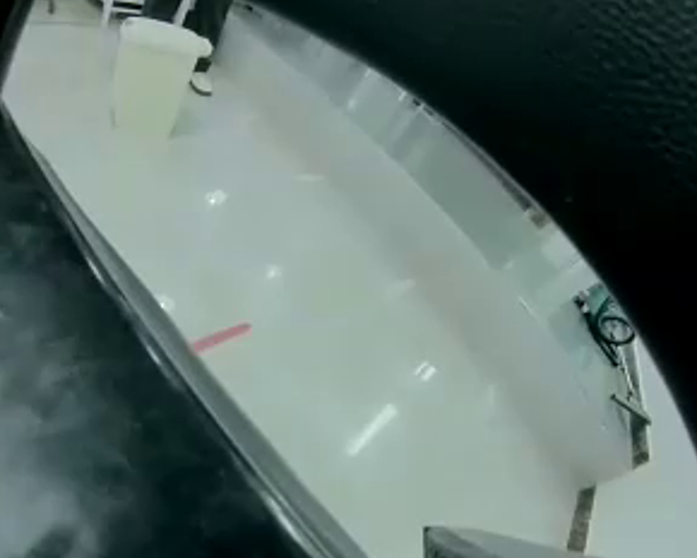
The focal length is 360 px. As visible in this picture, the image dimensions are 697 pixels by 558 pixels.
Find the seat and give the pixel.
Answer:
(78, 472)

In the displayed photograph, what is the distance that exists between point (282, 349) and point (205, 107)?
4.530 ft

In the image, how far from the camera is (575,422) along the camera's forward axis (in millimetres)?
1451

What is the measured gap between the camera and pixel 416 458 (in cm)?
104.0

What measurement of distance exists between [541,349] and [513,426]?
356mm

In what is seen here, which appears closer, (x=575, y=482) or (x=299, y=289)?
(x=299, y=289)

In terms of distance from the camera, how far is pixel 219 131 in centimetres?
162.8

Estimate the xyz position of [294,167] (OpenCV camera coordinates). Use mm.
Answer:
(-250, -542, 1760)

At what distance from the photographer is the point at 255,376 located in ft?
2.965

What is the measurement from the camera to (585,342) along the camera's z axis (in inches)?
76.30

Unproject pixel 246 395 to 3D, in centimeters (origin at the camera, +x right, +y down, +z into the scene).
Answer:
(-25.3, 28.7, 84.9)

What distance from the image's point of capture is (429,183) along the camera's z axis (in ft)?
5.983

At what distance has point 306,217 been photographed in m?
1.524

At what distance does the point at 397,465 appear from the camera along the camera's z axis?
3.222 feet

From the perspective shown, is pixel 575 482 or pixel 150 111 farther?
pixel 575 482

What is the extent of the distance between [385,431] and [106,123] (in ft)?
5.011

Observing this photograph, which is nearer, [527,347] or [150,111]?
[150,111]

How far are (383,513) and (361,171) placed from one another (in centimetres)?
152.7
